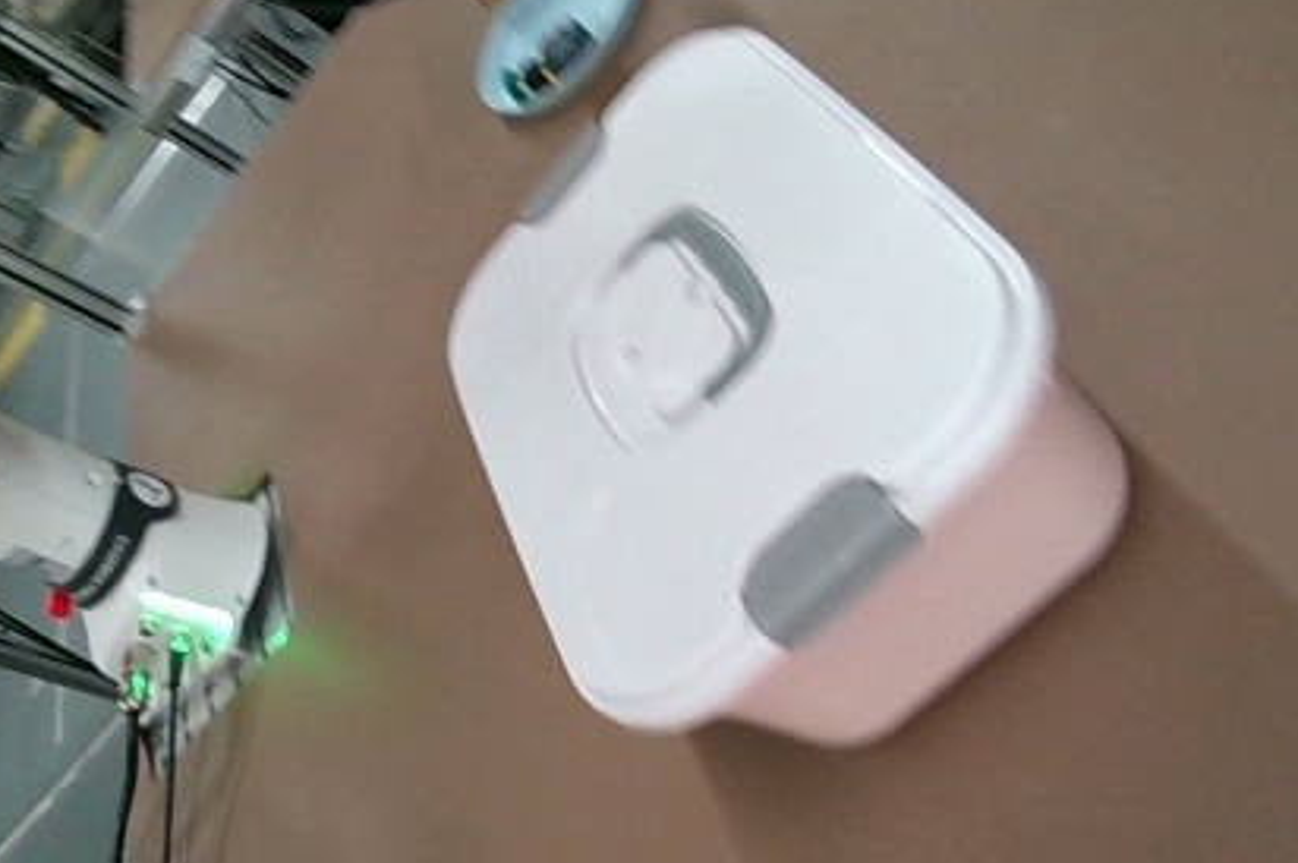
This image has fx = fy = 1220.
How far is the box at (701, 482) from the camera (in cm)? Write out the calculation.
Physical span ≈ 23.6 cm
Endpoints: (553, 631), (972, 212)
Span in pixels = sqrt((972 - 553)^2 + (631 - 212)^2) = 593 px
Depth = focal length * physical span / span in pixels = 1220 * 23.6 / 593 = 48.6 cm
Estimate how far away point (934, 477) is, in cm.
41.6
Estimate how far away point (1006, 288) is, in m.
0.42
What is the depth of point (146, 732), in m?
1.10
